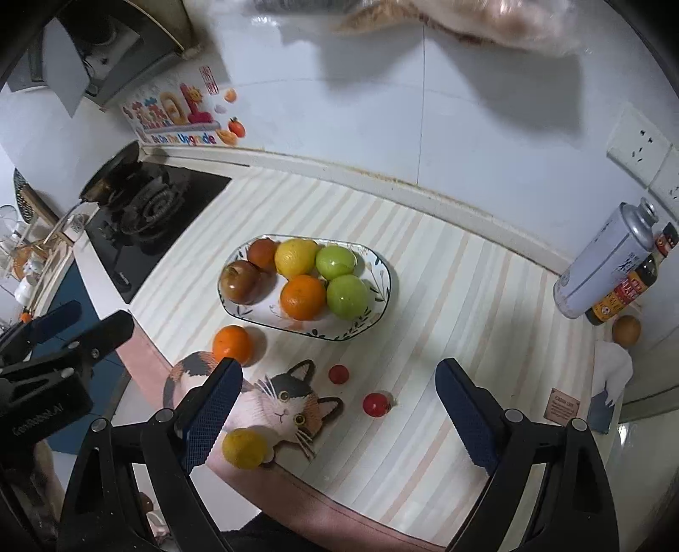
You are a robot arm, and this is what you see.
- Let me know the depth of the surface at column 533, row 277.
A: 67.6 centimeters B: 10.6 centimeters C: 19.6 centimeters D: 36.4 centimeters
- D
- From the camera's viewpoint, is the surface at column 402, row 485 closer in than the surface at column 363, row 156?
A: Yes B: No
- A
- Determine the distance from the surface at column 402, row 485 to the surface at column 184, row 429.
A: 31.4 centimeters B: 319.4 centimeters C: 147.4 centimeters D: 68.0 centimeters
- A
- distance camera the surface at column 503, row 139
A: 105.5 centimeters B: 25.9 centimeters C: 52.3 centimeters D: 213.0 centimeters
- B
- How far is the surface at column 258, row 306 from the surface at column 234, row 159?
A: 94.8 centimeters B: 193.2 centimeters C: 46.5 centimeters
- C
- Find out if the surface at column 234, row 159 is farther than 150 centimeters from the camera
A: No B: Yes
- A
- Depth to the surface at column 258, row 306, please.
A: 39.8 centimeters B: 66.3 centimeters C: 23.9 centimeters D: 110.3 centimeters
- A
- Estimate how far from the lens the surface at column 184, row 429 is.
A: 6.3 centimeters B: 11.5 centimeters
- A
